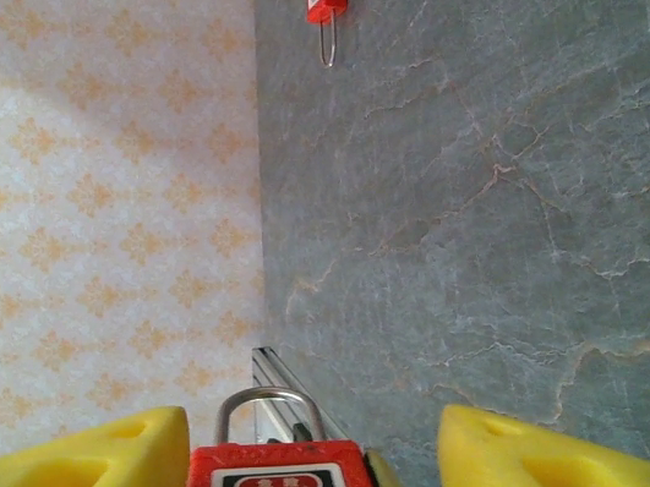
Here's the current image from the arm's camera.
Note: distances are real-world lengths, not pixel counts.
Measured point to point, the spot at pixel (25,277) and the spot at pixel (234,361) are 31.9 centimeters apart.
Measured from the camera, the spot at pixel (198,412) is 73.6 centimeters away.
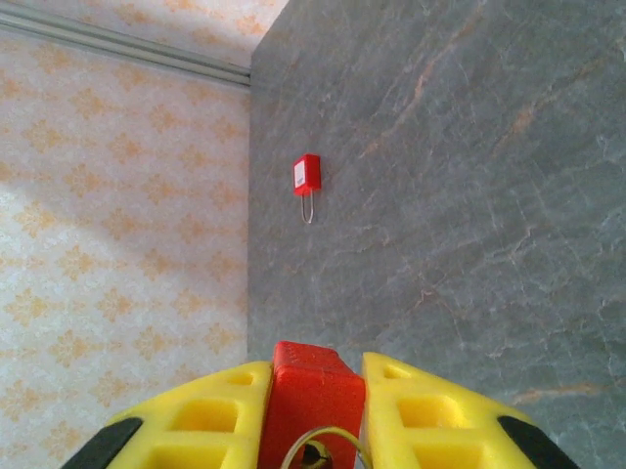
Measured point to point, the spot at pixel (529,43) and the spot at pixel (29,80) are 74.6 centimeters apart.
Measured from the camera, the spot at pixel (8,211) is 60.3 centimeters away.
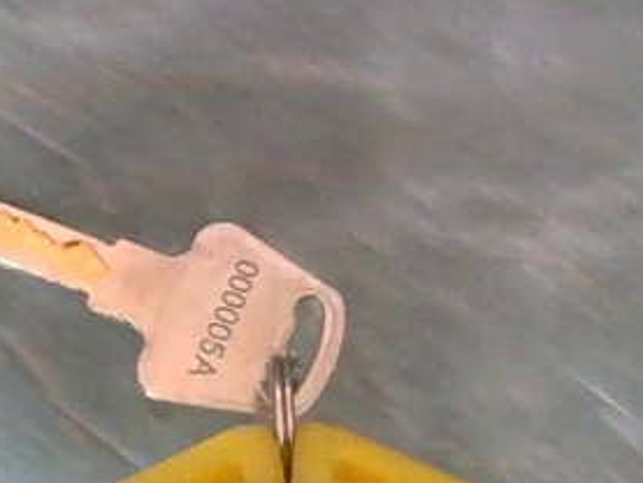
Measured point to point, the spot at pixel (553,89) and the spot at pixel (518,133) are 0.7 centimeters apart.
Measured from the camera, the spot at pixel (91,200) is 11.7 centimeters away.
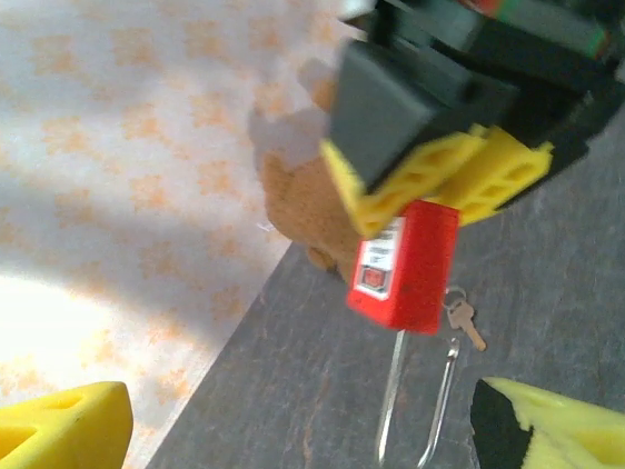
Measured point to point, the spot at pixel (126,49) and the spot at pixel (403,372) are 51.0 centimeters apart.
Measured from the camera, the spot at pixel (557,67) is 11.5 centimeters away.
